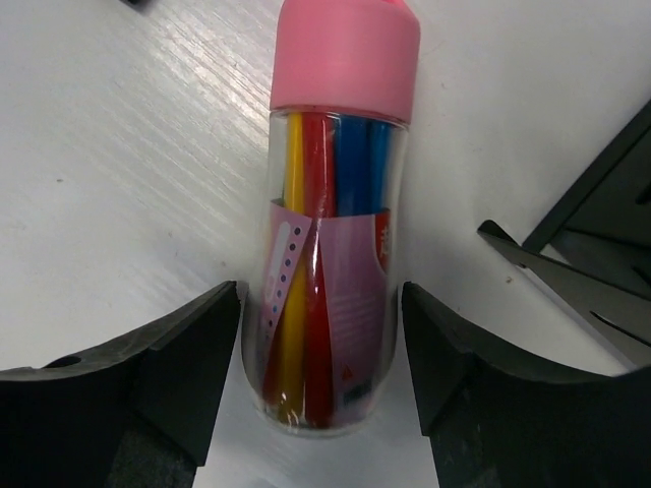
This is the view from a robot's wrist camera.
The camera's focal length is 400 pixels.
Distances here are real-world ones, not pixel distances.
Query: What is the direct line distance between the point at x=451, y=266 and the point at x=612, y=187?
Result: About 5.9 cm
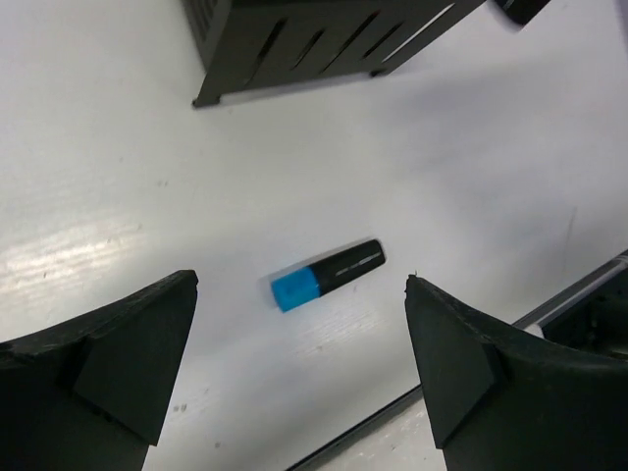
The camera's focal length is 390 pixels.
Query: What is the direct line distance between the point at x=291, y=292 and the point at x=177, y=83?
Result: About 17.7 cm
